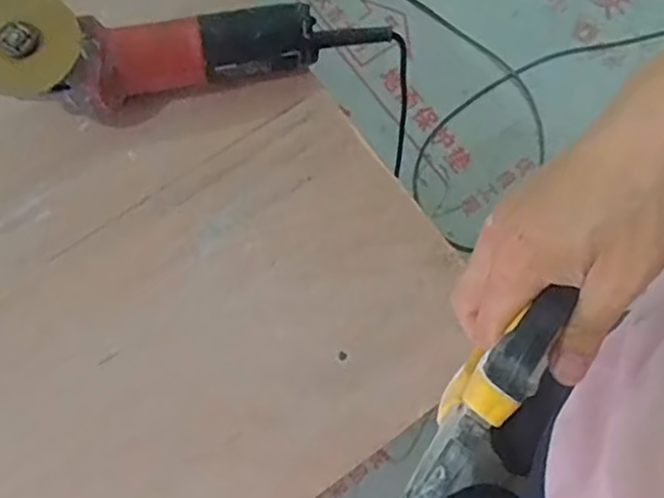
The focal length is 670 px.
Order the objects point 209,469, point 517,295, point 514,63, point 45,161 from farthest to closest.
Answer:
point 514,63 → point 45,161 → point 209,469 → point 517,295

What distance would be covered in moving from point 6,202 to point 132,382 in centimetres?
19.7

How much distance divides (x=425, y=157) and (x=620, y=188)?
3.645ft

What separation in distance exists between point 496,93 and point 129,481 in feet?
3.75

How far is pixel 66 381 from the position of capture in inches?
22.15

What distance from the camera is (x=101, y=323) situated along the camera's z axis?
1.877 ft

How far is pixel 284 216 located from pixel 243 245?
0.04 meters

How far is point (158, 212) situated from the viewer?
1.937 ft

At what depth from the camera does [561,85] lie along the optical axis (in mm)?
1430

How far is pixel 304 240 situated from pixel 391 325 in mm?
105

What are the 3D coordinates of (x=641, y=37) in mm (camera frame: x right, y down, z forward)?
(657, -449, 1439)

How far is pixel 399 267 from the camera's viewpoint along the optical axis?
0.57 meters

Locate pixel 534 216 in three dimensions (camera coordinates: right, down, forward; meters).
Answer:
(0.093, -0.015, 0.307)

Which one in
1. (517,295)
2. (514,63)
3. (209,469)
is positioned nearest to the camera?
(517,295)

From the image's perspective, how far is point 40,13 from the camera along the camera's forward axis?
53.8 centimetres

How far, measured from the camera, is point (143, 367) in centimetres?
56.5

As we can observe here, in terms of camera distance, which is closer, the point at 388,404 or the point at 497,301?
the point at 497,301

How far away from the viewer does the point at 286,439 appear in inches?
21.58

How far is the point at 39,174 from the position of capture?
601mm

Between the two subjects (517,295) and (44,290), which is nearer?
(517,295)

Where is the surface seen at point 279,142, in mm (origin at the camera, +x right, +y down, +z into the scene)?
(-46, -94, 600)

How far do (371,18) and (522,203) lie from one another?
48.96 inches

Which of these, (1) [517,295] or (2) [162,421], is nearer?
(1) [517,295]
